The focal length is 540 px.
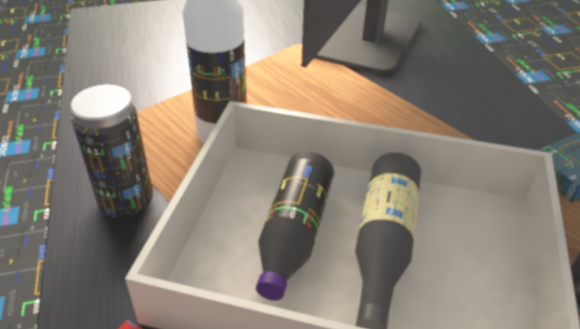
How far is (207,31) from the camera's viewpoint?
64.5 cm

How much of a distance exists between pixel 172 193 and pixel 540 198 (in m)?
0.442

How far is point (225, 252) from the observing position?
2.014ft

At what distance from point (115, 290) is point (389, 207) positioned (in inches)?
12.23

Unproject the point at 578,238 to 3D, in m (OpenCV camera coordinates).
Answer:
(0.340, 0.088, 0.648)

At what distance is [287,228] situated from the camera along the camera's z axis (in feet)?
1.852

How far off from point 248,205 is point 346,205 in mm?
123

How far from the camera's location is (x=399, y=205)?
595 millimetres

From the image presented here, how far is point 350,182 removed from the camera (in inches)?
27.86

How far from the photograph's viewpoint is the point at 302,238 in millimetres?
564

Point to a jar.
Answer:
(113,149)

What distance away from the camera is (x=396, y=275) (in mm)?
548

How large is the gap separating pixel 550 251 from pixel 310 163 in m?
0.271

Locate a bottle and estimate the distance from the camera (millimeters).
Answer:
[386, 235], 560 millimeters

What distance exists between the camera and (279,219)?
577 millimetres

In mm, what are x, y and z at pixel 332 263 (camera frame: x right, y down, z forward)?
(48, 111, 606)
